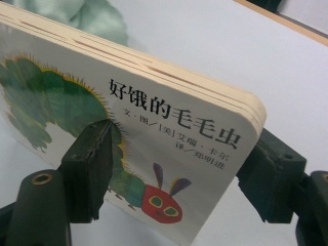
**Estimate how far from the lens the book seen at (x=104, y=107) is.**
Its depth is about 9.0 centimetres.

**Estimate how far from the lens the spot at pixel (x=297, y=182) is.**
Its depth is about 7.4 centimetres.

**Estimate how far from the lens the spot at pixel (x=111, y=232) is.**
Its depth is about 15.9 centimetres.

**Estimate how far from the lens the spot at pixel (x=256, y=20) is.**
Its depth is about 39.0 centimetres.

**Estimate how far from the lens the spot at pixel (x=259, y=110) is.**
Its depth is about 6.7 centimetres.

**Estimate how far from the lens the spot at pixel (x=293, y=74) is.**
Its depth is about 29.4 centimetres.

